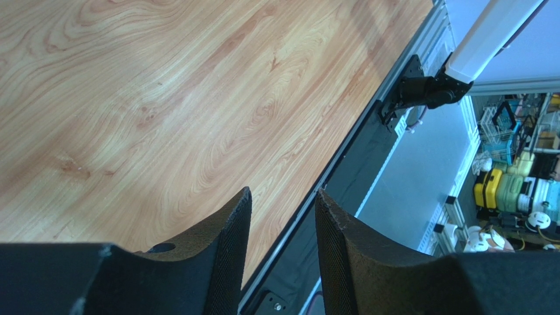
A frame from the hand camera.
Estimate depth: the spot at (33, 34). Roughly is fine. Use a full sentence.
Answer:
The z-distance from the camera to the spot at (33, 34) is 25 centimetres.
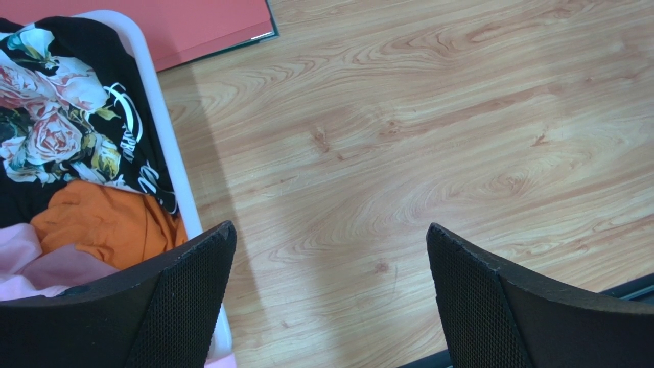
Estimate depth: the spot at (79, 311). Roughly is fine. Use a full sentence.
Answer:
The z-distance from the camera to the spot at (79, 311) is 6 centimetres.
